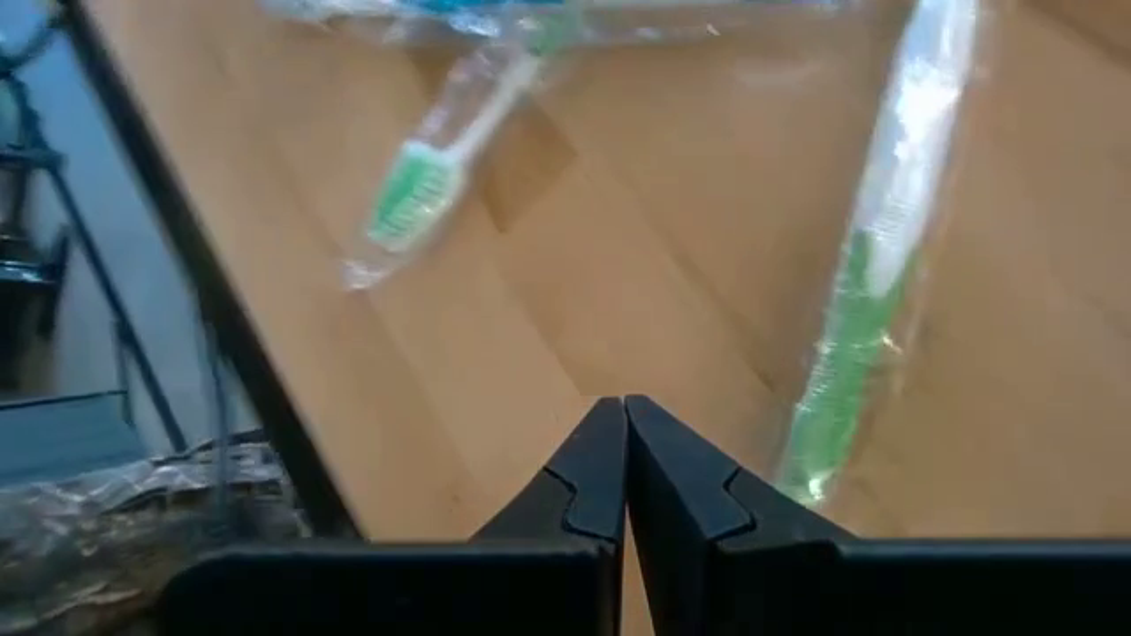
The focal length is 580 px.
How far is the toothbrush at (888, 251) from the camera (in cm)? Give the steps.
Physical size ≈ 1.4 cm
Endpoints: (846, 239), (914, 259)
Apparent size = sqrt((914 - 846)^2 + (259 - 239)^2) = 71 px
Depth = focal length * physical size / apparent size = 580 * 1.4 / 71 = 11.4 cm
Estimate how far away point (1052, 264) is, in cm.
10.5
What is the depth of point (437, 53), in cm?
16.6
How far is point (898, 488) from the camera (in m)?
0.118
